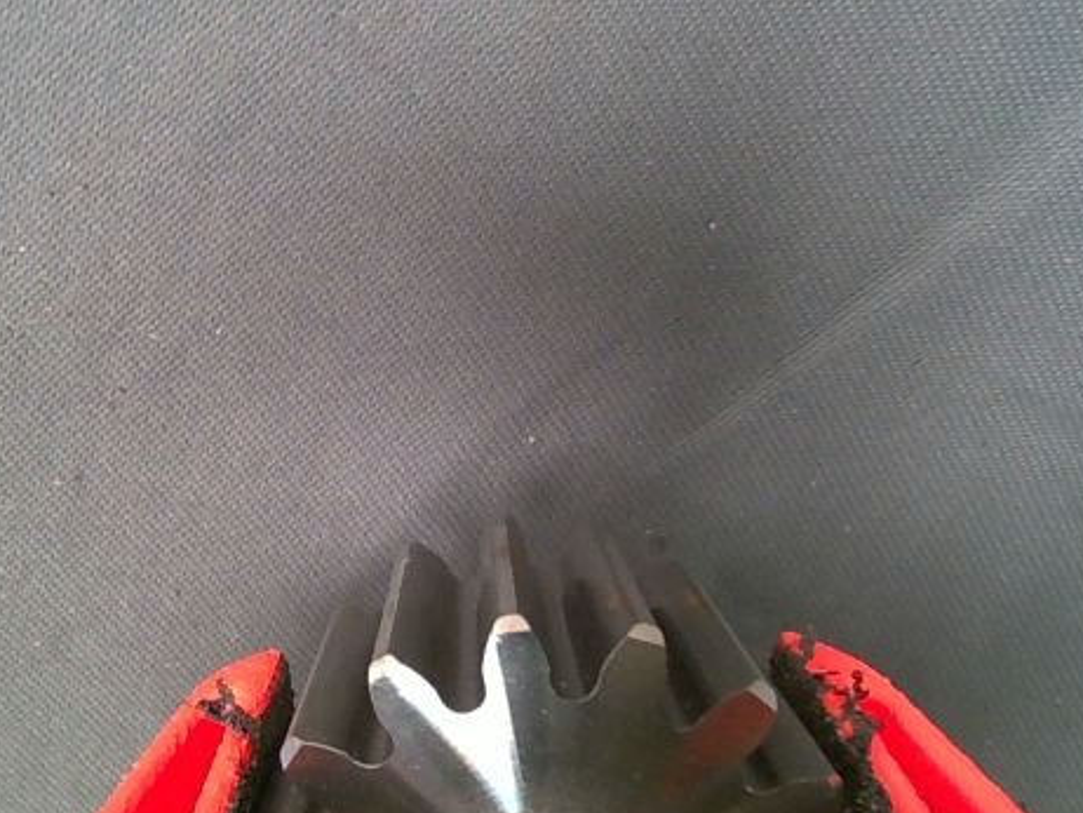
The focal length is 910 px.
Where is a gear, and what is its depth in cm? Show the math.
Pixel: (546, 795)
Opposite edges: (283, 766), (828, 766)
Apparent span = 828 − 283 = 545 px
True span ≈ 4.4 cm
Depth = focal length × true span / apparent span = 910 × 4.4 / 545 = 7.3 cm
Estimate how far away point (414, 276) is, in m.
0.11
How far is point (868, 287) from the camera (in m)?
0.11
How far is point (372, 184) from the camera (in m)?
0.11
